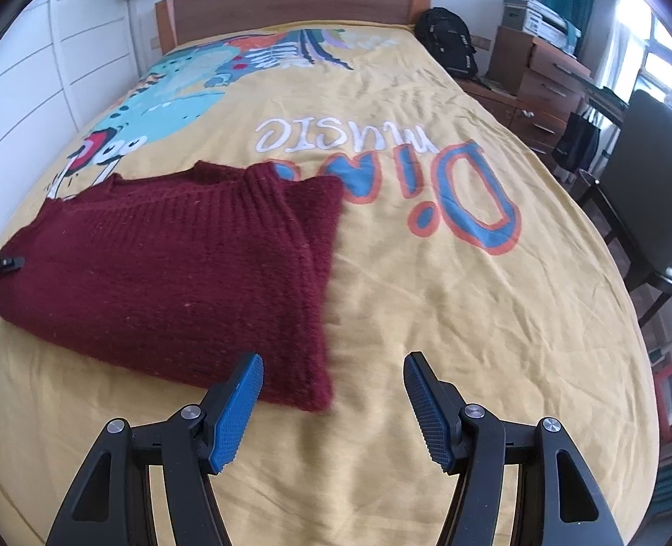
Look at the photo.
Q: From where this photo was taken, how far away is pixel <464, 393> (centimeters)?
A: 17cm
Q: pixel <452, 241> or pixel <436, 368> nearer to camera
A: pixel <436, 368>
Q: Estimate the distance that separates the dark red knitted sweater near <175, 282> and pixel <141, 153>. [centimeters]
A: 36cm
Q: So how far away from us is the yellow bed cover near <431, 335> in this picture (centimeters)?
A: 20cm
